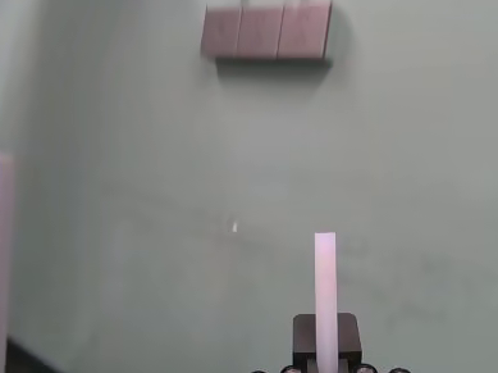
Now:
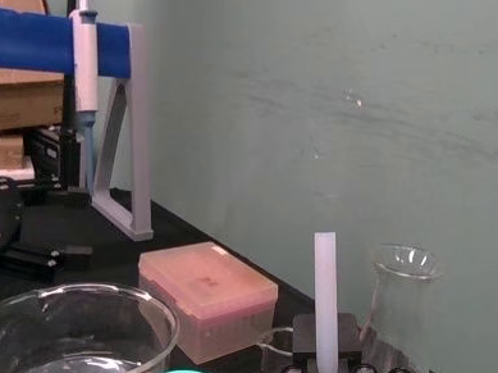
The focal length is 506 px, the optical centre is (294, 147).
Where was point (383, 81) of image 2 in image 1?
[258, 209]
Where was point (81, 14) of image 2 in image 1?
out of view
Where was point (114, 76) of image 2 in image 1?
out of view
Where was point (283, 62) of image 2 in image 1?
[160, 180]
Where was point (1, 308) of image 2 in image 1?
out of view
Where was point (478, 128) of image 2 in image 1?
[344, 260]
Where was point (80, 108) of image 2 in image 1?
out of view
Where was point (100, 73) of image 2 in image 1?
out of view
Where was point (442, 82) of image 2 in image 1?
[312, 215]
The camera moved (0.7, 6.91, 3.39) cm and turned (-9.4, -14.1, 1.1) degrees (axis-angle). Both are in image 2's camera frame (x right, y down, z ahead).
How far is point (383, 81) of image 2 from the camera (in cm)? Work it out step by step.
Match in image 1: (258, 209)
Lens distortion: small
Without the rotation = (258, 209) rotated by (9.4, 14.1, -1.1) degrees = (384, 125)
Disparity in y = 125 - 81 = 44 px
Pixels from centre = 125 - 147 = -22 px
Depth = (focal length * move down - pixels from centre * move ahead) / disparity = (506 * 6.91 - (-22) * 3.39) / 44 = (3496.46 - (-74.58)) / 44 = 3571.04 / 44 = 81.2 cm
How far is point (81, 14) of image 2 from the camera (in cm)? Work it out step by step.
Match in image 1: out of view, so can't triangulate
Depth by eye: about 58.5 cm
